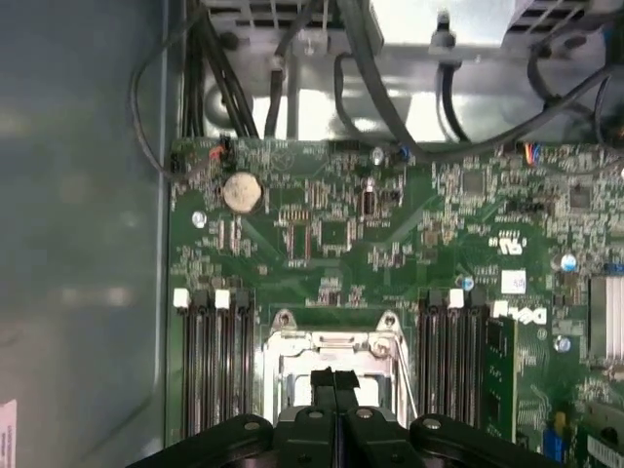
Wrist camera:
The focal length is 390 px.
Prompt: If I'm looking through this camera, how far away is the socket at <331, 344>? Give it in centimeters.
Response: From where the picture was taken, the socket at <331, 344> is about 20 cm away.

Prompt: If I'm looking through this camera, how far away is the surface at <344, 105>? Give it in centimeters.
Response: From where the picture was taken, the surface at <344, 105> is about 22 cm away.

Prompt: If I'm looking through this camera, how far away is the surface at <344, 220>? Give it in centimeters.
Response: From where the picture was taken, the surface at <344, 220> is about 21 cm away.

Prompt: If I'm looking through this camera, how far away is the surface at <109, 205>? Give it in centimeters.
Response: From where the picture was taken, the surface at <109, 205> is about 15 cm away.

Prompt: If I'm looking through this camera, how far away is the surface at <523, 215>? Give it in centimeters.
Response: From where the picture was taken, the surface at <523, 215> is about 21 cm away.

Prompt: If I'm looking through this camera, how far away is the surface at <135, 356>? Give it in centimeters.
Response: From where the picture was taken, the surface at <135, 356> is about 18 cm away.

